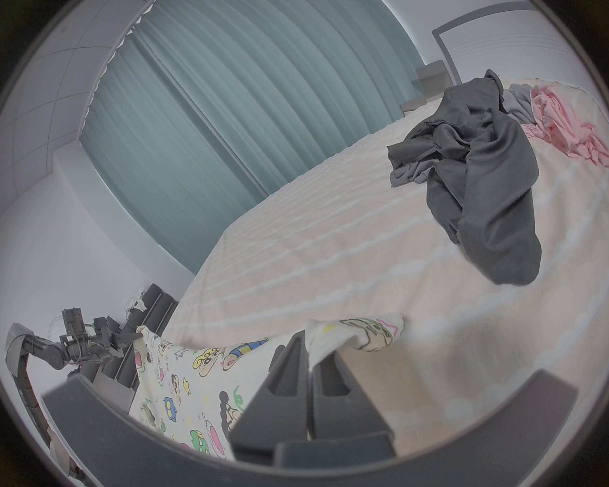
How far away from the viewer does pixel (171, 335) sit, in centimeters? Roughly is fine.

Close to 47 centimeters.

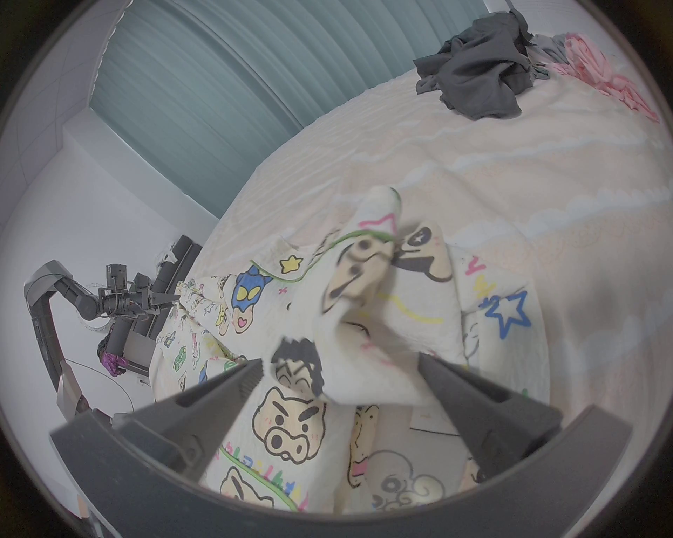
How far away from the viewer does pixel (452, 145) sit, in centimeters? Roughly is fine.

Close to 14 centimeters.

